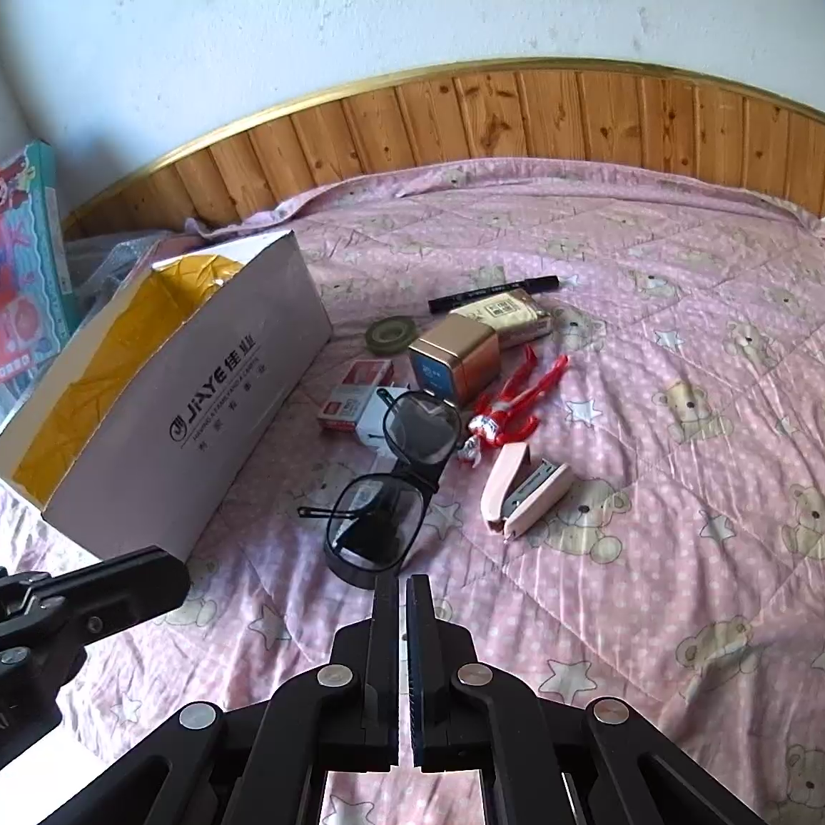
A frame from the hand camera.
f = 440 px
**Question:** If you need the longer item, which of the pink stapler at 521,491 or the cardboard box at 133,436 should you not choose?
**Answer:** the pink stapler

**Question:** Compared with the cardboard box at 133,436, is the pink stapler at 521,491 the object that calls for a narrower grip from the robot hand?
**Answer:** yes

